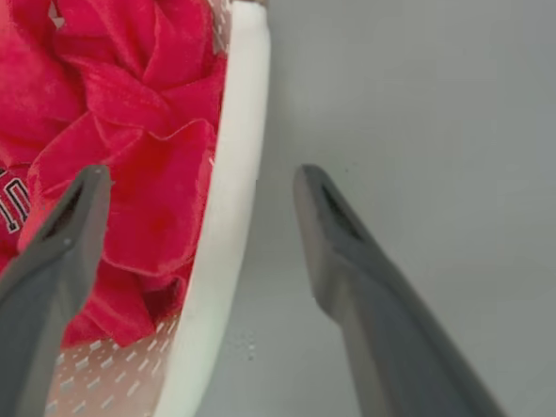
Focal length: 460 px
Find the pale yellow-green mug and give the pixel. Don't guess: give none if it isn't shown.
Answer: none
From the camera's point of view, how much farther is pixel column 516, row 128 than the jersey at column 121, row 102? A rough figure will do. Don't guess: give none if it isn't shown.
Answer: about 3 inches
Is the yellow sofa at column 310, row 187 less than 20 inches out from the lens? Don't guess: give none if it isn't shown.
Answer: none
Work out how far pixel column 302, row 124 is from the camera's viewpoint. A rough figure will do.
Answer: about 11 inches
